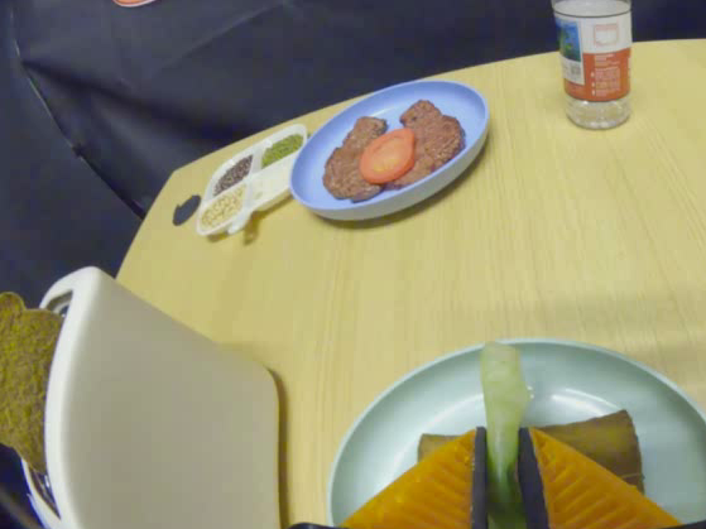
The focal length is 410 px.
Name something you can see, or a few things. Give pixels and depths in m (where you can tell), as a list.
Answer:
- pale green leafy stalk [504,389]
- white toaster [161,439]
- brown bread slice [615,439]: 0.136 m
- round pale green plate [685,427]: 0.123 m
- wooden table [697,224]: 0.197 m

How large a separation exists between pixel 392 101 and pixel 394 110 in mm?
15

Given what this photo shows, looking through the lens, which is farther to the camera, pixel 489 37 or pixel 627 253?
pixel 489 37

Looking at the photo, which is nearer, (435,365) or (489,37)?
(435,365)

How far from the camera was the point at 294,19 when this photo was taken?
54.0 cm

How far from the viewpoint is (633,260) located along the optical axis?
20.9 cm

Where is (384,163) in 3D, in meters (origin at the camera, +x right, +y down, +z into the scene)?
(0.025, -0.103, 0.358)

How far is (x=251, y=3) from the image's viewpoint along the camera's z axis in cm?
51.7

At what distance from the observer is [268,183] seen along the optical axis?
1.487ft

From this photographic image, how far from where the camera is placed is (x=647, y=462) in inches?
5.17

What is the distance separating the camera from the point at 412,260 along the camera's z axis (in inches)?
11.76

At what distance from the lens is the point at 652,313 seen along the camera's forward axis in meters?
0.183

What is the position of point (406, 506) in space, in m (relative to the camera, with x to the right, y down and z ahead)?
(0.007, 0.075, 0.093)

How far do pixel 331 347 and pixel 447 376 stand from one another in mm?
103

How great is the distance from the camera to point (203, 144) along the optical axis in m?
0.747

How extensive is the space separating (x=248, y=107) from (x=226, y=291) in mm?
456

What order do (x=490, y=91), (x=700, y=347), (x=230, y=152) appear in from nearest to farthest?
(x=700, y=347)
(x=490, y=91)
(x=230, y=152)

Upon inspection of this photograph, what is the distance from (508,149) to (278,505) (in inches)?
14.70
